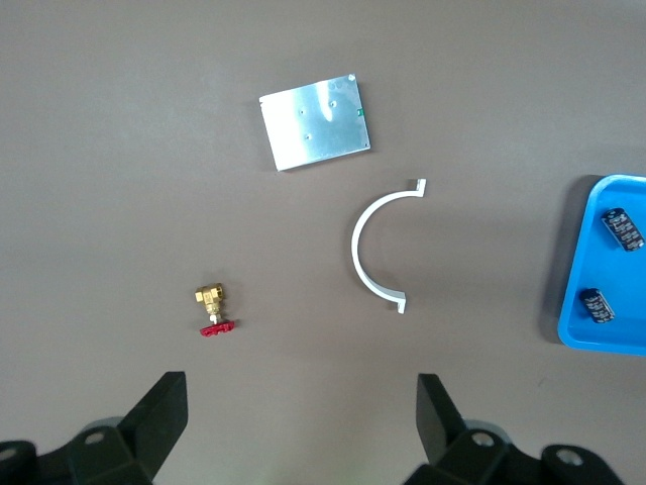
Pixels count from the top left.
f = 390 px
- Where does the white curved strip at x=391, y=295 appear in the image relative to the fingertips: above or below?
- In the image, the white curved strip at x=391, y=295 is above the fingertips.
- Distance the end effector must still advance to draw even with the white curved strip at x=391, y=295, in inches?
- 16.4 in along the approach axis.
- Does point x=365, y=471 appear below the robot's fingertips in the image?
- Yes.
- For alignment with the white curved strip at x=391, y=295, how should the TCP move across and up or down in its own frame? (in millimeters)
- The gripper should go 106 mm right and 47 mm down.
